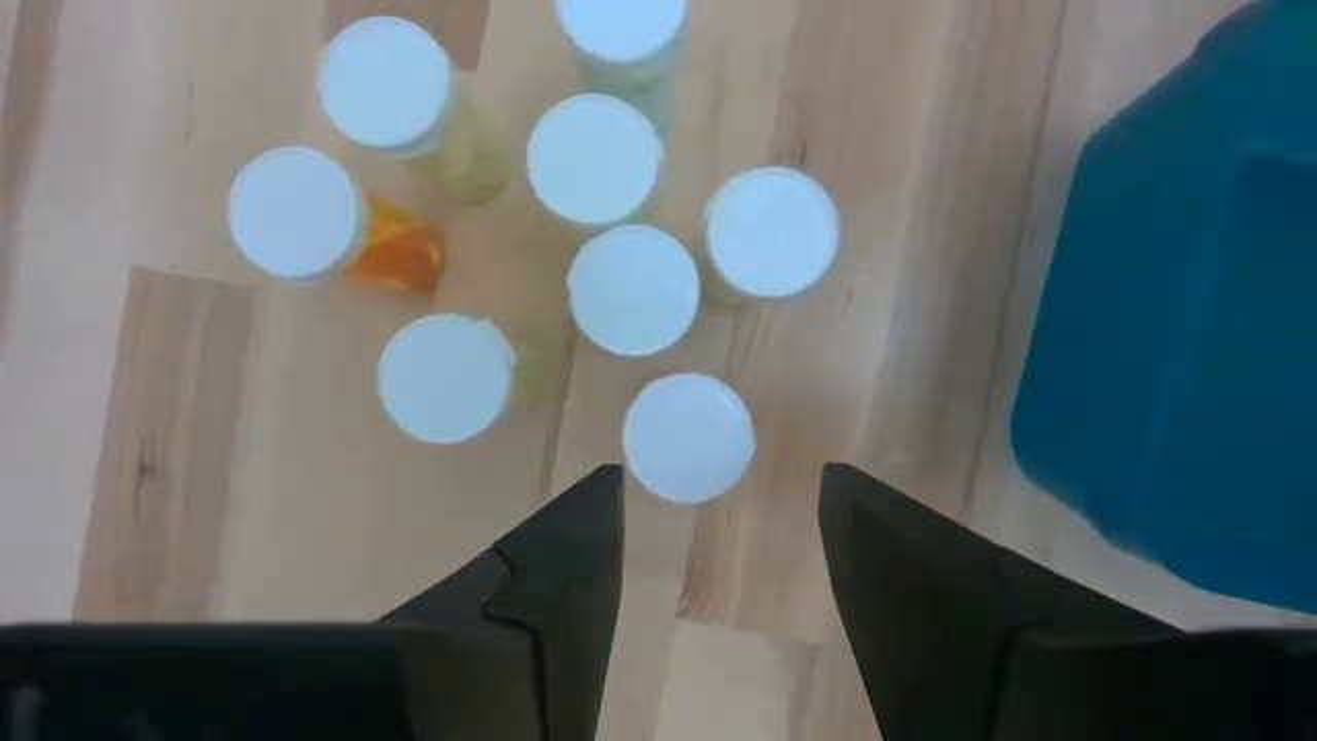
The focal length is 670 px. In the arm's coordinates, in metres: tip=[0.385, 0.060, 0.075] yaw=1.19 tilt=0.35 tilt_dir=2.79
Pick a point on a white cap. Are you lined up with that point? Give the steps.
White cap: pixel (688, 431)
Where the gripper would land: (718, 466)
Offset right in the picture: about -0.006 m
Offset up in the picture: about 0.007 m
Picture right, in the arm's axes = (cos(yaw), sin(yaw)) = (cos(1.19), sin(1.19)) = (0.372, 0.928)
Picture up, in the arm's axes = (-sin(yaw), cos(yaw)) = (-0.928, 0.372)
Move = offset right * picture right + offset up * picture up = -0.006 * (0.372, 0.928) + 0.007 * (-0.928, 0.372) = (-0.009, -0.003) m
Goal = tip + move = (0.385, 0.060) + (-0.009, -0.003) = (0.376, 0.057) m
Distance to move = sqrt((-0.009)^2 + (-0.003)^2) = 0.009 m
Lined up (within 0.02 m)? 0.009 < 0.02, so yes
